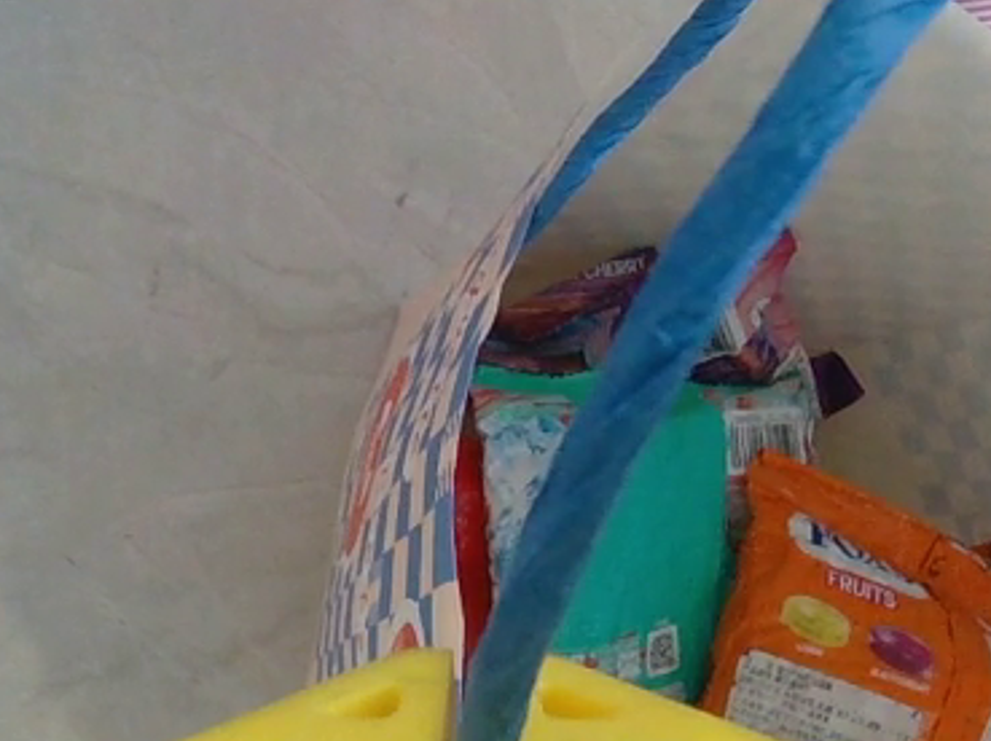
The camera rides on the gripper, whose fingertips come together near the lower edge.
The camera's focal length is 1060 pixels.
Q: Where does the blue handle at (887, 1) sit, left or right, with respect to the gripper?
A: For the blue handle at (887, 1), it's right.
